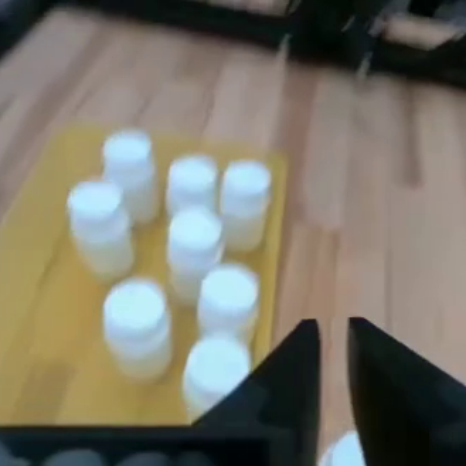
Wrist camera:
**Question:** If some code reports x(the cap seen at 228,298) < x(the bottle seen at 99,218) for this photo, which way across the image, left or right, does its x-axis run? Return JSON.
**Answer:** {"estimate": "left"}

**Question:** Someone told to hand over the right one of the cap seen at 228,298 and the bottle seen at 99,218, as seen in this photo, gives the cap seen at 228,298. Was that wrong? Return JSON.
**Answer:** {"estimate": "no"}

**Question:** If the image is read out row by row starting from the top, is the bottle seen at 99,218 reached before the cap seen at 228,298? Return JSON.
**Answer:** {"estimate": "yes"}

**Question:** Suppose a haze effect is added that grows stronger toward the bottom of the picture; which of the cap seen at 228,298 or the bottle seen at 99,218 looks hazier? Return JSON.
**Answer:** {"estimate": "the cap"}

